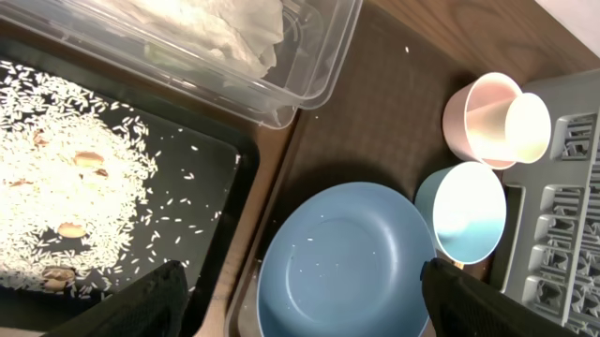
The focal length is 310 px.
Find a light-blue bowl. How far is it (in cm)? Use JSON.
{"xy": [461, 200], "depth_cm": 39.4}
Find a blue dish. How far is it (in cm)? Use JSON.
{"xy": [351, 248], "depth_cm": 33.9}
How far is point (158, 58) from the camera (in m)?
0.256
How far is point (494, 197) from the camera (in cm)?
37.7
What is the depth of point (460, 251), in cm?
36.3
